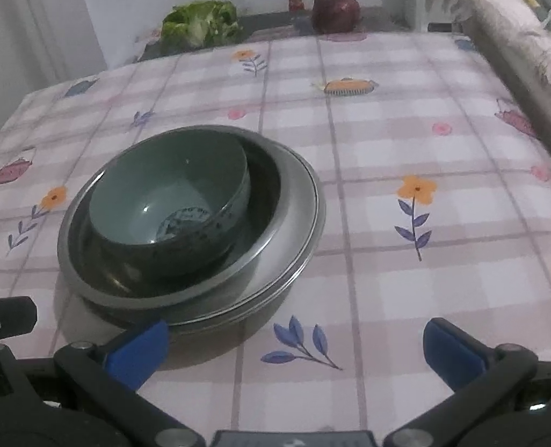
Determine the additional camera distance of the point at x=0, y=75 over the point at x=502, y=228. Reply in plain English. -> Depth difference is 39.9 in.
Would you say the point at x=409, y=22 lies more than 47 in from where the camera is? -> yes
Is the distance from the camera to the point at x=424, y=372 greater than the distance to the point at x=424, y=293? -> no
